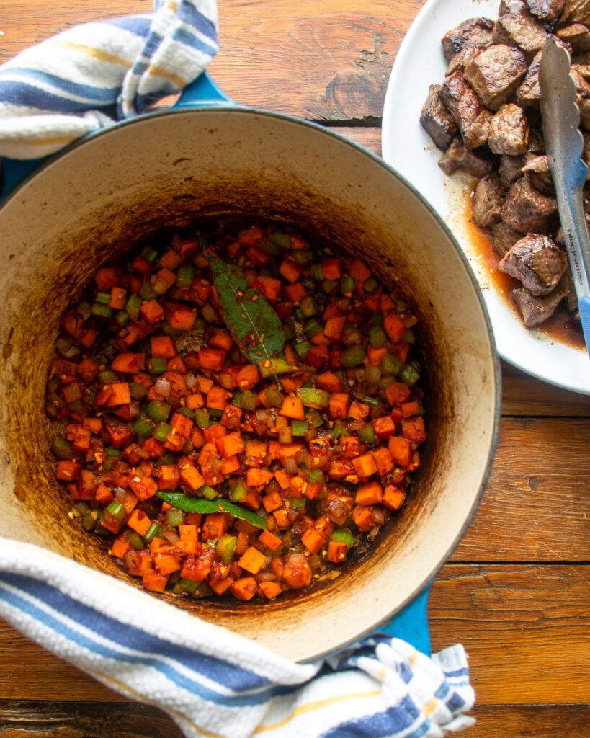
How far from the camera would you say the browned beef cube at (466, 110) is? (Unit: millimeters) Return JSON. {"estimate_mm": 546}
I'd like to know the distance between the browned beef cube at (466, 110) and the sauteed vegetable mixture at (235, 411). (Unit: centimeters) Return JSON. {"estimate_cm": 21.1}
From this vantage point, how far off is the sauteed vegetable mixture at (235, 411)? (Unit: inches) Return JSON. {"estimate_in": 21.8}
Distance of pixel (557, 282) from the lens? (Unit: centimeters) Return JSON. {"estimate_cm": 54.3}
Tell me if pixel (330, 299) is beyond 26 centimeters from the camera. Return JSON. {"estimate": true}
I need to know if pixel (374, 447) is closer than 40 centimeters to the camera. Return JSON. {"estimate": false}
